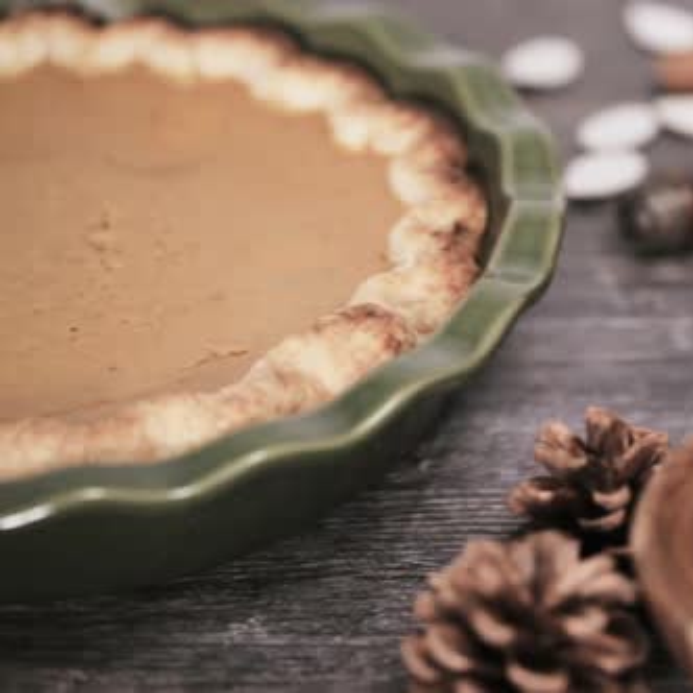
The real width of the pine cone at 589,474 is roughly 4 centimetres.
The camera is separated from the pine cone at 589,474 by 46 centimetres.
